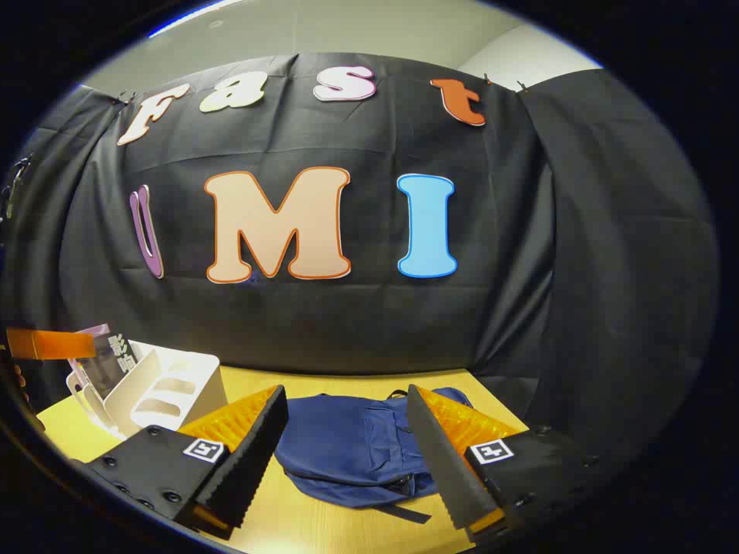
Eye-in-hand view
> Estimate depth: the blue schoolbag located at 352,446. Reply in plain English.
About 28.4 centimetres.
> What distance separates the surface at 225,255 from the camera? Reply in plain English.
Approximately 52.3 centimetres.
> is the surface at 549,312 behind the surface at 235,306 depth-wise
yes
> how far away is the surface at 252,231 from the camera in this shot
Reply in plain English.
The surface at 252,231 sits about 52.0 centimetres away.
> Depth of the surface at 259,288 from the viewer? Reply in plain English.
55.7 centimetres from the camera.
